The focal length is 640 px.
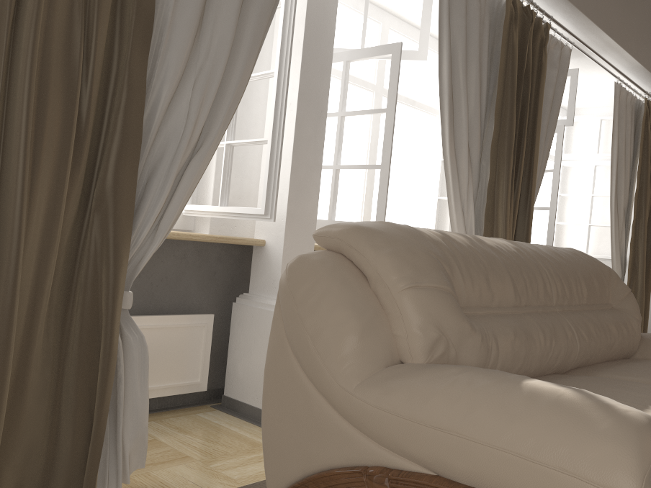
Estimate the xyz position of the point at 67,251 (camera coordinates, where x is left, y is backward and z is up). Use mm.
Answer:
(715, -1764, -21)

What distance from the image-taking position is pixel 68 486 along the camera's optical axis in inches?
69.7

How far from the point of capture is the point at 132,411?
75.9 inches

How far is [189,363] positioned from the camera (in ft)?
9.26

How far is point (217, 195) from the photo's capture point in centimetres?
301

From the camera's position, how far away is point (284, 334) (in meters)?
1.76

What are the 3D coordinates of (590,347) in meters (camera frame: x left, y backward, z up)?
(-0.95, -2.31, -0.37)

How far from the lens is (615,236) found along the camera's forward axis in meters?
5.01

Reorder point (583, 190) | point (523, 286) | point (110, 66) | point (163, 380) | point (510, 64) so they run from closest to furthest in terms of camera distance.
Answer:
1. point (110, 66)
2. point (523, 286)
3. point (163, 380)
4. point (510, 64)
5. point (583, 190)

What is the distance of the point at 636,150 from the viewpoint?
5.20 m

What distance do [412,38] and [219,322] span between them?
236cm

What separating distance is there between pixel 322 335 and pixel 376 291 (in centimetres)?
19

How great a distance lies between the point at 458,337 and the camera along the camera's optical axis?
166 cm

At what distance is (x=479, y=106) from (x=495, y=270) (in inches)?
59.5

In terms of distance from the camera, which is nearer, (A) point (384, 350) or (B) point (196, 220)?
(A) point (384, 350)

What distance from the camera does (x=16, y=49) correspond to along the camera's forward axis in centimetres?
155

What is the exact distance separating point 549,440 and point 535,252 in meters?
1.29

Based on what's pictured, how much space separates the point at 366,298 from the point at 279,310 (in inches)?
10.6

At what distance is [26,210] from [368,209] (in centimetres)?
266

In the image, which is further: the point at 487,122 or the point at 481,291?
the point at 487,122

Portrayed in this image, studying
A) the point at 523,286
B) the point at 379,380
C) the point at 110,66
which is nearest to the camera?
the point at 379,380

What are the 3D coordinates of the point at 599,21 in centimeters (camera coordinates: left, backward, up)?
(-169, -395, 138)

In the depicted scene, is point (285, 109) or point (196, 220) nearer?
point (285, 109)
